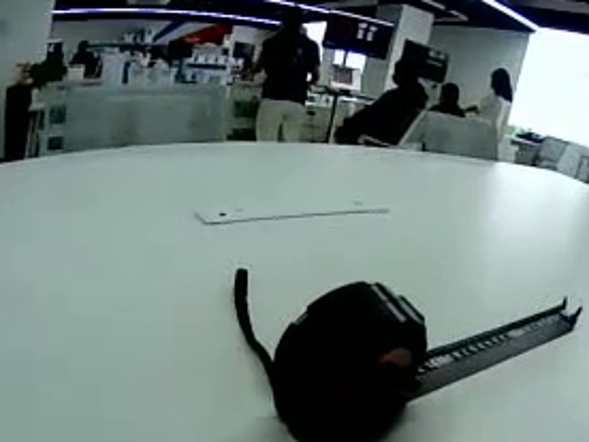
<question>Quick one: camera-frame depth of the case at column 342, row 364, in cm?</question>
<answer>around 21.4 centimetres</answer>
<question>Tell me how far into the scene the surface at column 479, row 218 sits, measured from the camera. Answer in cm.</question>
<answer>around 76.0 centimetres</answer>
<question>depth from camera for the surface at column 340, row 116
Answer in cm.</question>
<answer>around 405.7 centimetres</answer>
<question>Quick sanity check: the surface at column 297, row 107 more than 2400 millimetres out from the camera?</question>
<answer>yes</answer>
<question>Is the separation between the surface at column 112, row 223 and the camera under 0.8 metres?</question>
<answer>yes</answer>
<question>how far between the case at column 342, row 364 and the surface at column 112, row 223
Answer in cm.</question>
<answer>around 44.2 centimetres</answer>
